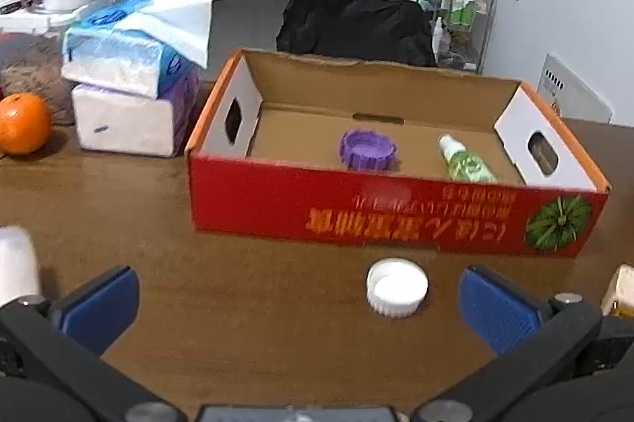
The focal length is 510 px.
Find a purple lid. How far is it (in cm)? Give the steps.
Position in the image: (368, 150)
Endpoints: (339, 148), (396, 152)
Apparent size = √((396 − 339)² + (152 − 148)²) = 57 px
Real size ≈ 5.3 cm
Depth = focal length × real size ÷ apparent size = 510 × 5.3 ÷ 57 = 47.4 cm
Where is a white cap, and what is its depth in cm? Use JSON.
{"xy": [396, 288], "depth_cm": 32.3}
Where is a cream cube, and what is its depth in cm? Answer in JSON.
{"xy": [629, 290], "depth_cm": 30.1}
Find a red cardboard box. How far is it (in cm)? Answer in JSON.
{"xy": [390, 215], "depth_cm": 36.1}
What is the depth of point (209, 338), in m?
0.29
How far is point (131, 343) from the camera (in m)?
0.28
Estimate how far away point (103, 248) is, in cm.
35.0
